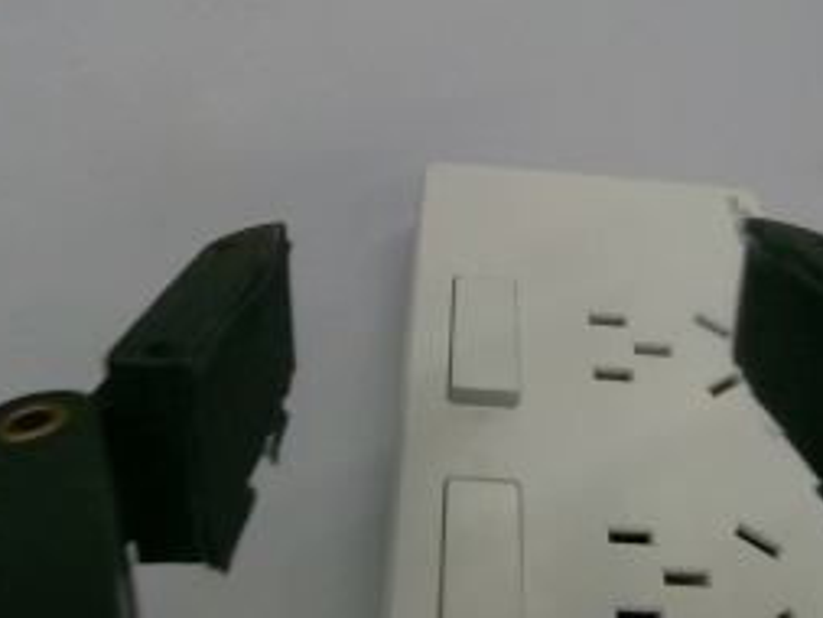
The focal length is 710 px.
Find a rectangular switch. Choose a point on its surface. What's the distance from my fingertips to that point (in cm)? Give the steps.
Where the fingertips would meet: pixel (503, 268), depth: about 11.2 cm
Rectangular switch: pixel (483, 349), depth: about 14.2 cm
Ahead = object depth - fingertip depth = 14.2 - 11.2 = 3.0 cm
Right of the fingertips: about -0.1 cm
Down from the fingertips: about 1.8 cm
Distance = sqrt(ahead^2 + right^2 + down^2) = sqrt(3.0^2 + (-0.1)^2 + 1.8^2) = 3.5 cm
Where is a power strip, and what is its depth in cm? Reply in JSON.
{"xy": [609, 486], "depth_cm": 12.8}
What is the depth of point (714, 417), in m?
0.139
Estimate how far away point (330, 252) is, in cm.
18.5
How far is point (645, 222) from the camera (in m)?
0.167
